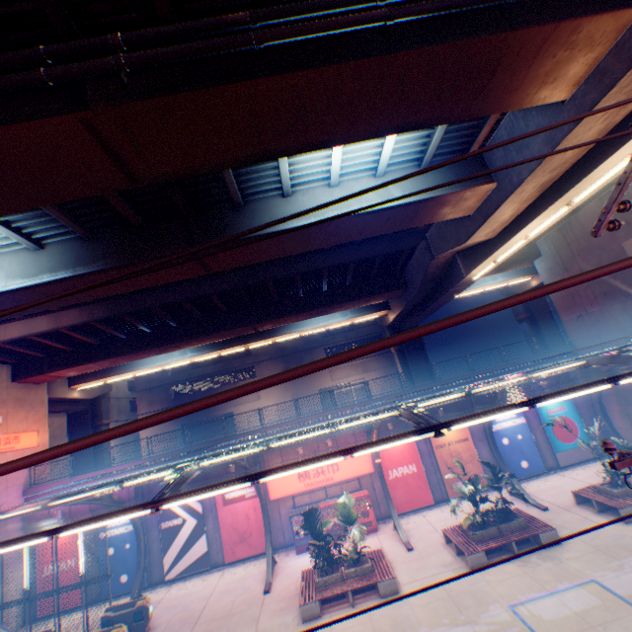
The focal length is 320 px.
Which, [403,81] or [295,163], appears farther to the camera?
[295,163]

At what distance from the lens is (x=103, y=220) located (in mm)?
10805

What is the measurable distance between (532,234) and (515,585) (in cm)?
1339

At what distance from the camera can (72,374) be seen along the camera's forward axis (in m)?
22.5

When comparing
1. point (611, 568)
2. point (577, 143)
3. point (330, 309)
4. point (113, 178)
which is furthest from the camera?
point (330, 309)

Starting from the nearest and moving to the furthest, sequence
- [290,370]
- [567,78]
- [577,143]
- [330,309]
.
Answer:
[290,370]
[567,78]
[577,143]
[330,309]

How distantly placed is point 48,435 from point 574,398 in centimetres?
3652

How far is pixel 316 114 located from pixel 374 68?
143 cm

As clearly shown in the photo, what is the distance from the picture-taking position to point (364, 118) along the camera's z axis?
24.5ft

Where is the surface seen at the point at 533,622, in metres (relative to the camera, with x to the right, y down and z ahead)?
(6.60, 9.29, 9.58)

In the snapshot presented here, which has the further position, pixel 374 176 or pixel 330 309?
pixel 330 309

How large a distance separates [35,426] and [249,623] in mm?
19220

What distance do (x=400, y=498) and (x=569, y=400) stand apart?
13.1 m

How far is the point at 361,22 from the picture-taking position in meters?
5.94

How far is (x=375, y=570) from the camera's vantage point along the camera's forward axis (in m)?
13.3

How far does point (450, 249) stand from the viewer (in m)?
15.8

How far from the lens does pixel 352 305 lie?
23.4 meters

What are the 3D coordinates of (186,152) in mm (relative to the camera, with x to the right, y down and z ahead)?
(-2936, -3695, 7145)

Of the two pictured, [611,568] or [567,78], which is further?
[611,568]

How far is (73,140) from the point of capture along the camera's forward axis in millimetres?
6238

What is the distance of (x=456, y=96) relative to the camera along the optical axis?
7.51 m

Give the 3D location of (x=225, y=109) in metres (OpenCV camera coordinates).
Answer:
(-1.83, -4.18, 6.39)

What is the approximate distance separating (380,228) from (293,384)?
105ft
